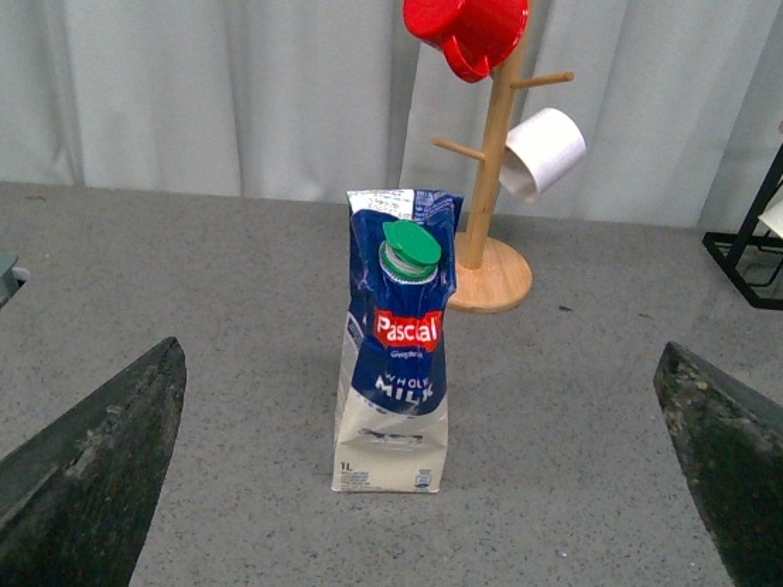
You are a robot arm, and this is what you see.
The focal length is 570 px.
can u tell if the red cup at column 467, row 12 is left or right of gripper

right

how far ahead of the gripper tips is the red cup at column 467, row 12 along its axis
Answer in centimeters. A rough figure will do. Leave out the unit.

35

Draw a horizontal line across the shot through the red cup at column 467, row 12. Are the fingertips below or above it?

below

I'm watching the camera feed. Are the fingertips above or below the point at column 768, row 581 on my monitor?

above

